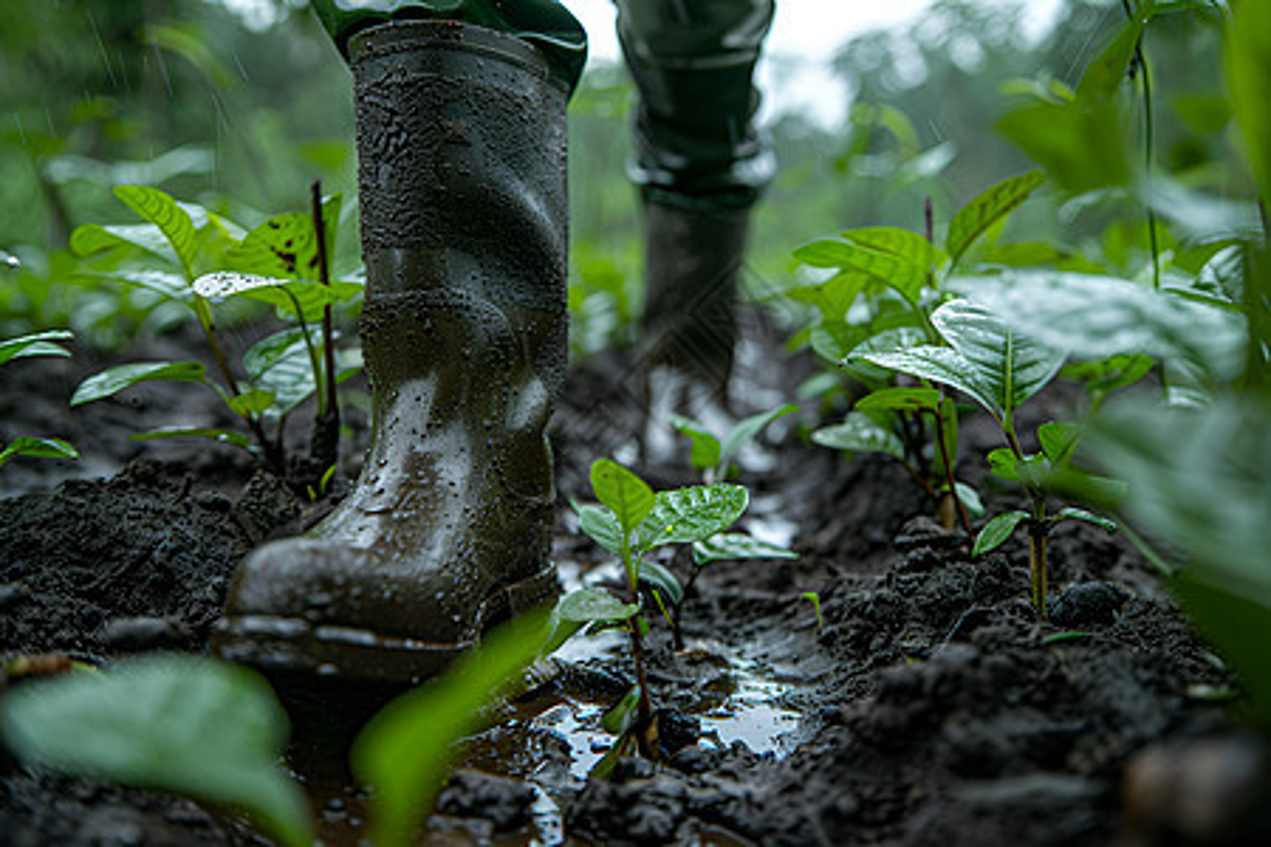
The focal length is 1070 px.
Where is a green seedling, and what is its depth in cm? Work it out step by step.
Position in the image: (902, 320)
Opposite edges: (927, 204), (941, 523)
Span in pixels = √((941 − 927)² + (523 − 204)²) = 319 px
Real span ≈ 22.0 cm
Distance = focal length × real span / span in pixels = 1070 × 22.0 / 319 = 73.8 cm
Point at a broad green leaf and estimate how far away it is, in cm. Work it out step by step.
Position in the image: (1111, 317)
Opposite edges: (958, 286), (1244, 343)
Span in pixels = √((1244 − 958)² + (343 − 286)²) = 292 px
Real span ≈ 10.9 cm
Distance = focal length × real span / span in pixels = 1070 × 10.9 / 292 = 39.9 cm
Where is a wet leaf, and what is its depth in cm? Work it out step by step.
Position in the image: (136, 376)
Opposite edges: (72, 396), (201, 365)
Span in pixels = √((201 − 72)² + (396 − 365)²) = 133 px
Real span ≈ 8.1 cm
Distance = focal length × real span / span in pixels = 1070 × 8.1 / 133 = 65.2 cm
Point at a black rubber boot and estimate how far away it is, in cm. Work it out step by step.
Position in the image: (436, 371)
Opposite edges: (385, 681), (492, 32)
Span in pixels = √((492 − 385)² + (681 − 32)²) = 658 px
Real span ≈ 37.2 cm
Distance = focal length × real span / span in pixels = 1070 × 37.2 / 658 = 60.5 cm
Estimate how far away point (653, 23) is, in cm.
97.9
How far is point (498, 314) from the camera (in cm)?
62.0
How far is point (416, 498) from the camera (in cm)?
56.6
